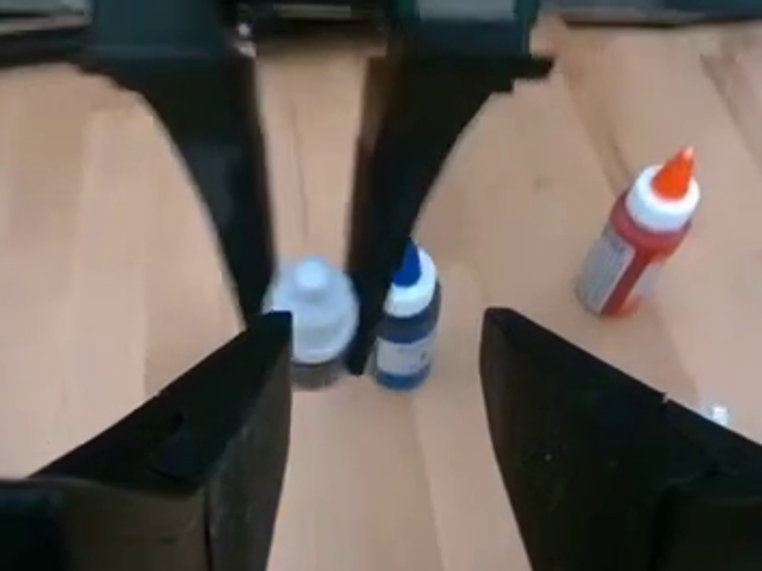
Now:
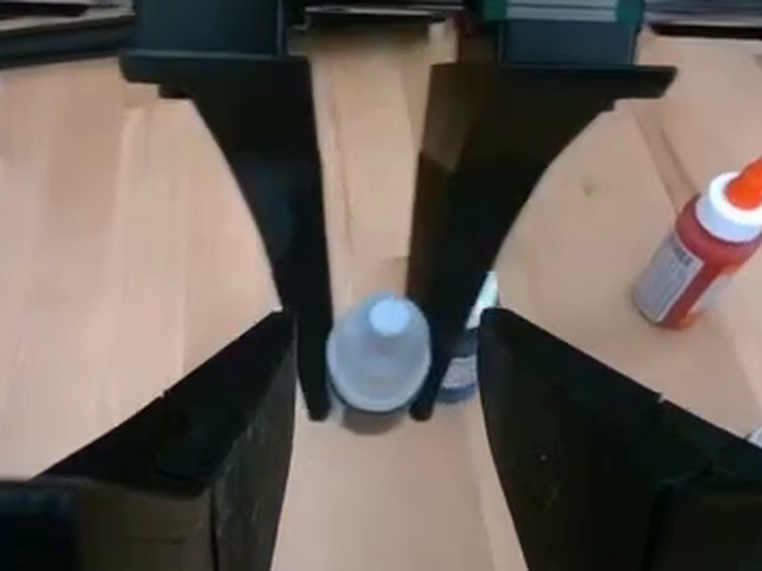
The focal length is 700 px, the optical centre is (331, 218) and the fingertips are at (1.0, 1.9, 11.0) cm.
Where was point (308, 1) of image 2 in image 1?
[239, 2]
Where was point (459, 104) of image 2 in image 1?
[377, 88]
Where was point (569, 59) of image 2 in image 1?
[471, 45]
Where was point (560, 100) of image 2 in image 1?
[462, 80]
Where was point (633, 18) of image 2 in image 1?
[528, 11]
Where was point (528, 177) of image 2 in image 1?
[440, 150]
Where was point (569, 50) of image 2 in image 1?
[472, 38]
